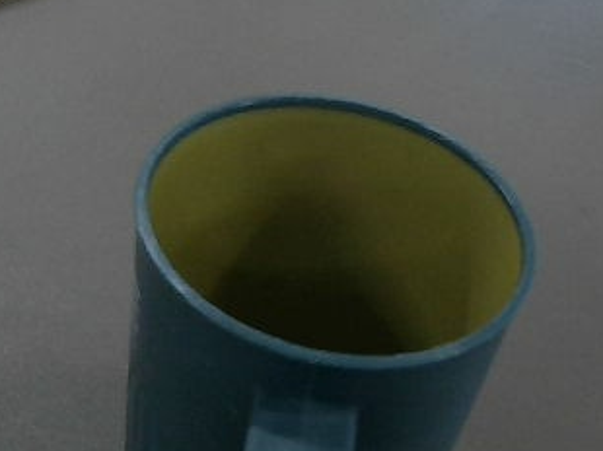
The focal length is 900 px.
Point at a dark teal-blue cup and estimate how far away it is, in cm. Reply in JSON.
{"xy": [339, 263], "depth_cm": 23.5}
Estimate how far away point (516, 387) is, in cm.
28.2
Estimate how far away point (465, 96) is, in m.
0.424
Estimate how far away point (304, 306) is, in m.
0.242
